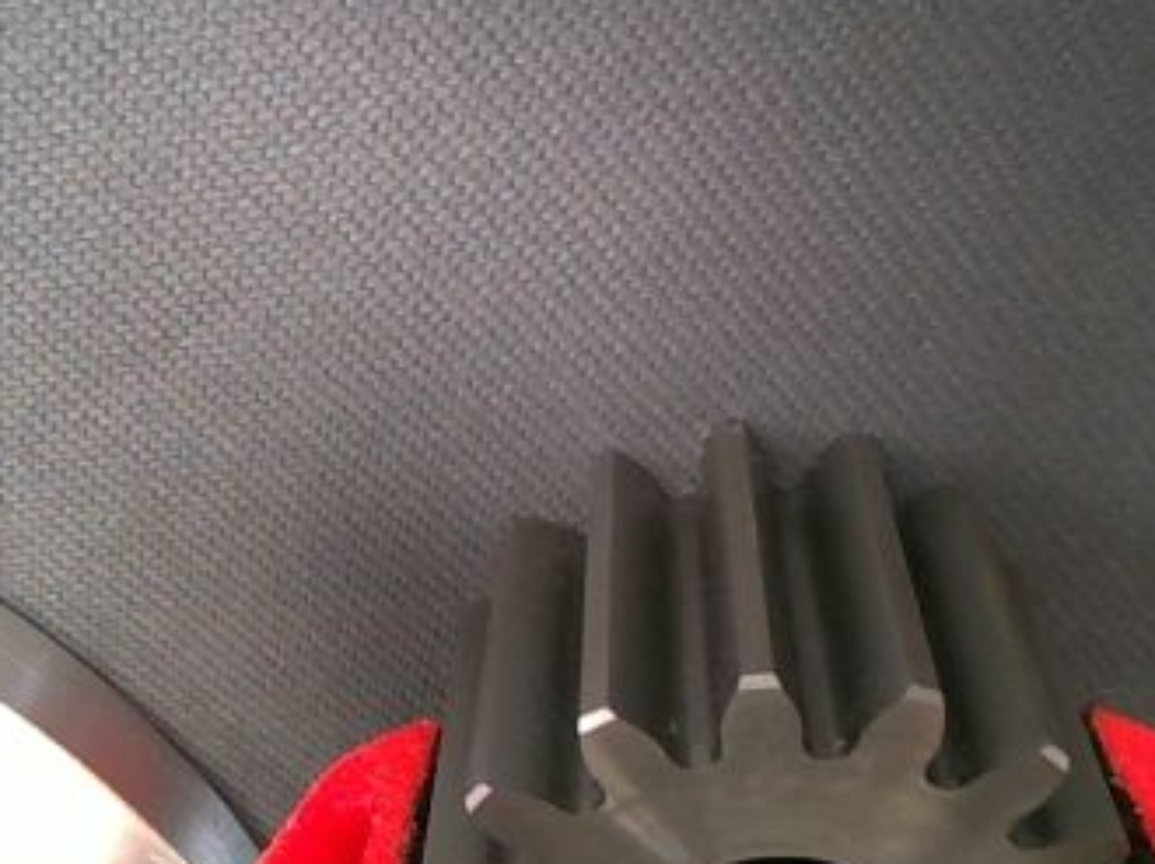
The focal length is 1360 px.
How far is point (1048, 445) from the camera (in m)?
0.09
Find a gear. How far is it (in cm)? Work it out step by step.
Pixel: (778, 827)
Endpoints: (442, 769), (1107, 794)
Size in the image = √((1107 - 442)² + (794 - 769)²) = 665 px
Physical size ≈ 4.0 cm
Depth = focal length · physical size / size in the image = 1360 · 4.0 / 665 = 8.2 cm
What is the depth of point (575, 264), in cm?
8.2
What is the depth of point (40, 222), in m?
0.08
